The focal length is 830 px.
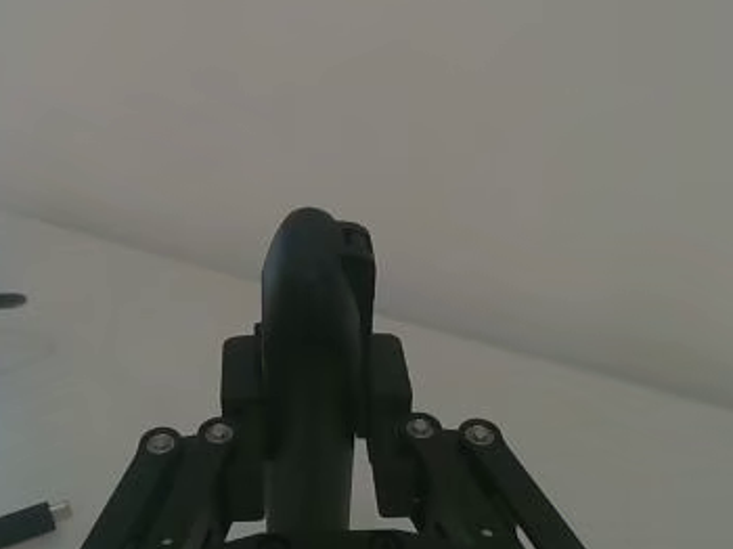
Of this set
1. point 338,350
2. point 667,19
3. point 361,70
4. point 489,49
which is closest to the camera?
point 338,350

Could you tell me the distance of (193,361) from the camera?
37.6 centimetres

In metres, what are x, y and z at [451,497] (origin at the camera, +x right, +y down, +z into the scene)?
(0.013, 0.035, 0.137)

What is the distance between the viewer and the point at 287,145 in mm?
447

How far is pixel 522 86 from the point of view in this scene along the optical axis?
1.169 ft

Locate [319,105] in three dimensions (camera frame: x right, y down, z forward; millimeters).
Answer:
(-25, -88, 424)

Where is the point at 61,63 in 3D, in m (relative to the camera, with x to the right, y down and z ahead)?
(-0.209, -0.144, 0.537)

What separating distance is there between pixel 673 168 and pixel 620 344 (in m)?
0.085

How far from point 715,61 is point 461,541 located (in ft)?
0.807

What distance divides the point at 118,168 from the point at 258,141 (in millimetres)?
139

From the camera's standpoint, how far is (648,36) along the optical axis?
1.049 feet

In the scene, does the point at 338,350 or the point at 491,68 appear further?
the point at 491,68

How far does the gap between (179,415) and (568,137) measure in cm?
19.8

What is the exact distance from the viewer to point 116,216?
56.7 centimetres

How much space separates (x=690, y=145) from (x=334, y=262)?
0.224m

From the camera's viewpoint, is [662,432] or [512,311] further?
[512,311]

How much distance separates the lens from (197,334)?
40.0 cm

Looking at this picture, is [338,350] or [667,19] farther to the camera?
[667,19]

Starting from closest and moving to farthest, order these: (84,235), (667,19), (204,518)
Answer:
1. (204,518)
2. (667,19)
3. (84,235)

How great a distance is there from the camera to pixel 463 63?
0.367 m

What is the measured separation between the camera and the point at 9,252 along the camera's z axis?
524mm

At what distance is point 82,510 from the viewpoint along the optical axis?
0.927 feet

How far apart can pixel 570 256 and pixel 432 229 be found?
7.0 cm
